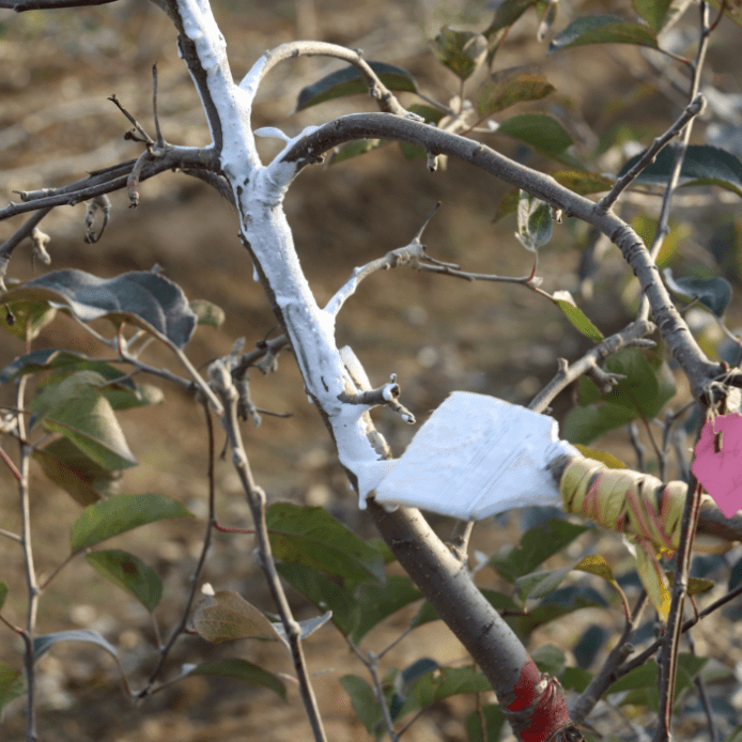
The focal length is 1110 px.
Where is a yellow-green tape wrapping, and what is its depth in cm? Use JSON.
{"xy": [630, 513], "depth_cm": 57.4}
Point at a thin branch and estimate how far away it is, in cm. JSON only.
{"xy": [529, 186], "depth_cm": 64.8}
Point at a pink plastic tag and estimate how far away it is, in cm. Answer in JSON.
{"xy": [736, 460], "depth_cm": 54.0}
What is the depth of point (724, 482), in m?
0.54
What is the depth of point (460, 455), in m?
0.64
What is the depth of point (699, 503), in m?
0.54
